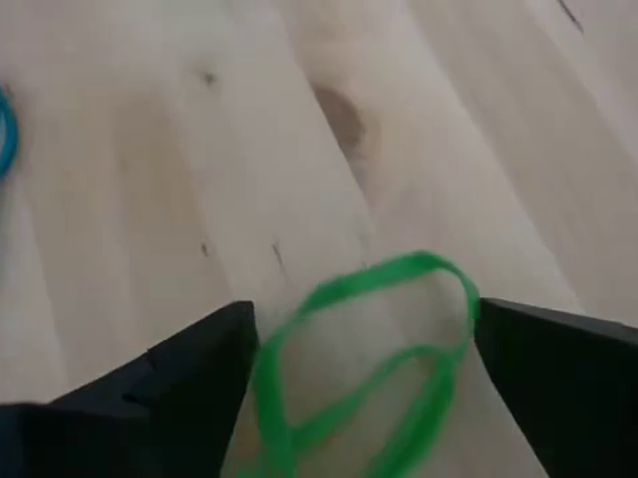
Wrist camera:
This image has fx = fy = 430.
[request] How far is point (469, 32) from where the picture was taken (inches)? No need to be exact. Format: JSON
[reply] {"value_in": 6}
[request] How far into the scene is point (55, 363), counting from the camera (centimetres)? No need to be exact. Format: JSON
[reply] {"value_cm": 10}
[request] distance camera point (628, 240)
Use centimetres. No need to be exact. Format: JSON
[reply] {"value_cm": 12}
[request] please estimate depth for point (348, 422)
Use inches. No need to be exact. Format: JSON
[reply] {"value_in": 4}
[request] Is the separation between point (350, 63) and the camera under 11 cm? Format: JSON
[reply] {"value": false}
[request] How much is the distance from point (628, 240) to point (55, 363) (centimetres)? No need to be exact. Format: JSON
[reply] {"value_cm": 16}
